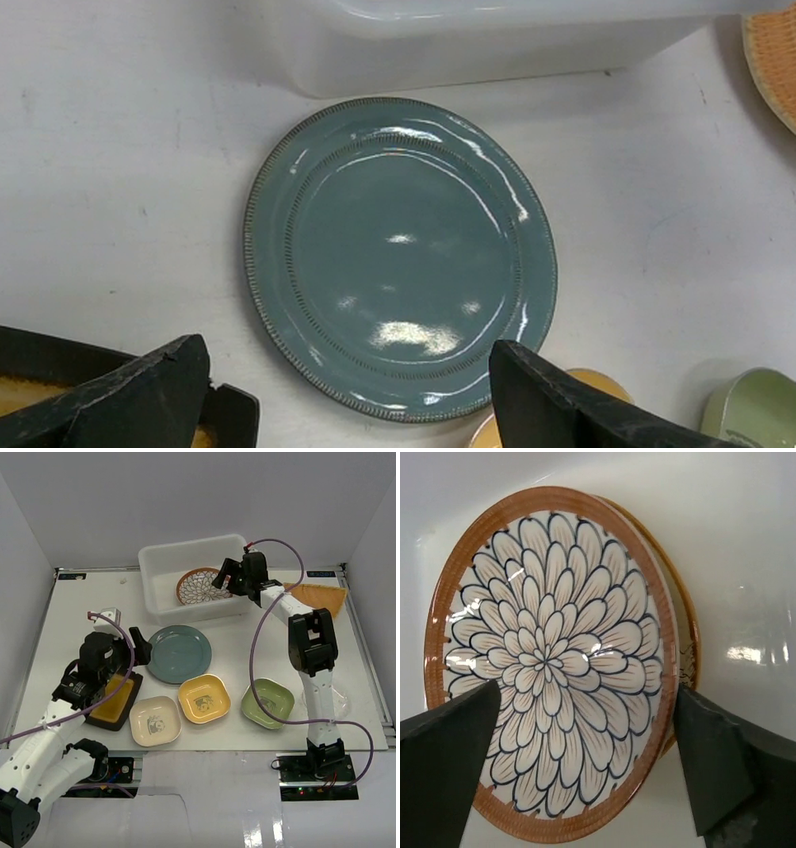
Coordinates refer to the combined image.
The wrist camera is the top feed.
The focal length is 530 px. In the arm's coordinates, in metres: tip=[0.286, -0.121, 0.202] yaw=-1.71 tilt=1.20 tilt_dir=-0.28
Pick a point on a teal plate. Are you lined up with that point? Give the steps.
Teal plate: at (402, 251)
Going straight down, the gripper lands at: (255, 401)
Offset right in the picture ≈ 0.090 m
Offset up in the picture ≈ 0.101 m
Picture right, in the arm's axes = (cos(yaw), sin(yaw)) = (cos(-1.71), sin(-1.71)) = (-0.139, -0.990)
Picture up, in the arm's axes = (-sin(yaw), cos(yaw)) = (0.990, -0.139)
Move = offset right · picture right + offset up · picture up = 0.090 · (-0.139, -0.990) + 0.101 · (0.990, -0.139) = (0.087, -0.103) m
Target = tip + move = (0.286, -0.121) + (0.087, -0.103) = (0.373, -0.224) m
Length of the move = √(0.087² + (-0.103)²) = 0.135 m
Lined up (within 0.02 m)? 0.135 ≥ 0.02, so no
